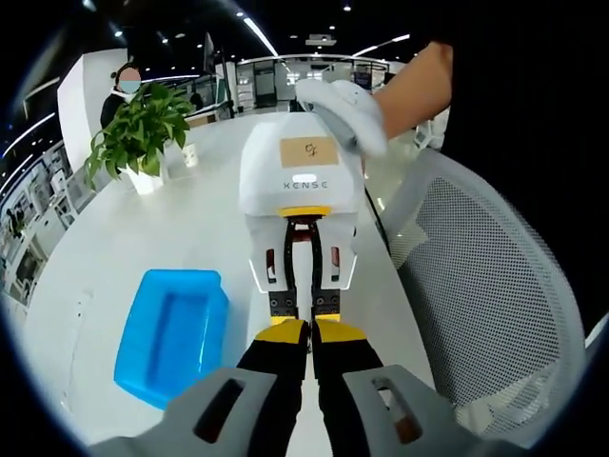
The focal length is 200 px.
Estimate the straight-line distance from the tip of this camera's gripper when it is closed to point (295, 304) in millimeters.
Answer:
39

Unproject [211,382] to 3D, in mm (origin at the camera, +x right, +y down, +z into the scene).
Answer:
(-31, 49, 45)

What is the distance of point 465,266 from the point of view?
18.7 cm

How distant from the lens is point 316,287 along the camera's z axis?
6.00 inches

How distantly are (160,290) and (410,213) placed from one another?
40.2 cm

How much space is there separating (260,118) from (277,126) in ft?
4.680

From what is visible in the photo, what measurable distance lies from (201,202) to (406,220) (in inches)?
17.10

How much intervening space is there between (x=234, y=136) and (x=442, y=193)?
0.954 metres

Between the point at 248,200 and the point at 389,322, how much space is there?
0.212m

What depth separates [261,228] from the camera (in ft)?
0.483

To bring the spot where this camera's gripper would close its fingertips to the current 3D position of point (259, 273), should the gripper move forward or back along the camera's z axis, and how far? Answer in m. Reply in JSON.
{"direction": "forward", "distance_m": 0.036}

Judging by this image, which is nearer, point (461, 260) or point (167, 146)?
point (461, 260)

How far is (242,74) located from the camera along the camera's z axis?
4.257m

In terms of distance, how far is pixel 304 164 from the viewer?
0.272 ft

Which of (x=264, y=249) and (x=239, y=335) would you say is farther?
(x=239, y=335)

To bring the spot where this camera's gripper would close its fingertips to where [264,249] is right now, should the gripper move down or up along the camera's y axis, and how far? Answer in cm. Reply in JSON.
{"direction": "up", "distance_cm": 4.3}

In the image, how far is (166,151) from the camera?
2.857 ft

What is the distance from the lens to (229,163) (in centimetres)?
59.3

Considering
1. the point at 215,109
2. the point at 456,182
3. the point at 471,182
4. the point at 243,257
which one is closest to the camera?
the point at 471,182

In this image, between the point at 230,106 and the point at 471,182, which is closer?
the point at 471,182

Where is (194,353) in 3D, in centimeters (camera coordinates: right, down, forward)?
(-13.3, 14.6, 17.5)

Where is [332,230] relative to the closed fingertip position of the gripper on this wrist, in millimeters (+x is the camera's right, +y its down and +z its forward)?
(15, -57, 34)

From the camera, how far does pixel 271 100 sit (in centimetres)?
490.5

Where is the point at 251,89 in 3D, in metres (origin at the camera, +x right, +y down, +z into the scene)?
(-1.624, -4.043, 4.612)

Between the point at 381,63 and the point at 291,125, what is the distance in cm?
639.9

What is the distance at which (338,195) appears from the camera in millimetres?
87

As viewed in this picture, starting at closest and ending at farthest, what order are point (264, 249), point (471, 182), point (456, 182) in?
point (264, 249), point (471, 182), point (456, 182)
